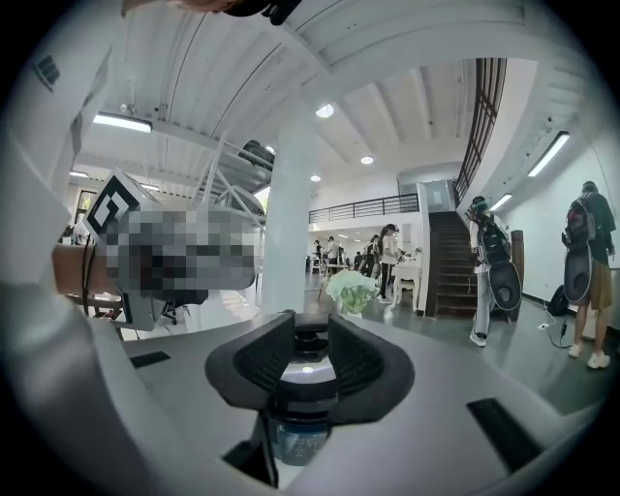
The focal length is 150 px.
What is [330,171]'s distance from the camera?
24.373 ft

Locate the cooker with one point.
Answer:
(308,373)

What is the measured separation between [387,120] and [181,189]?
773.6 centimetres

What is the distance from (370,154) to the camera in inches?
244.86

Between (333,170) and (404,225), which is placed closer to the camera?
(404,225)

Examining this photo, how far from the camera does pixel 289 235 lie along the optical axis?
3.359 ft

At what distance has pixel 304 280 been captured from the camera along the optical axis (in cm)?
110.6

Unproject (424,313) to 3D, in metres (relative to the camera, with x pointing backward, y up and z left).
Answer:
(-1.776, -1.069, -1.708)

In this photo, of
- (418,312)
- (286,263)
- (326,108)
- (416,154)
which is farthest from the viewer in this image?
(416,154)

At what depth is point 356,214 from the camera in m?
6.802

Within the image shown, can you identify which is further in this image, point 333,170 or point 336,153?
point 333,170

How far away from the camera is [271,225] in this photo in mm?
1037

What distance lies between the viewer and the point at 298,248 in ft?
3.523

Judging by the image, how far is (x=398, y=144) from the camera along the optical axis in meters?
5.348

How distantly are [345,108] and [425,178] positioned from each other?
4339 millimetres

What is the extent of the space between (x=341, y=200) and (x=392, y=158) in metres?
3.167

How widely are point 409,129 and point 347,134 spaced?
2.576 meters

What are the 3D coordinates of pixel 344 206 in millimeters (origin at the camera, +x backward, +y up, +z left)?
(-7074, 1793, -1609)
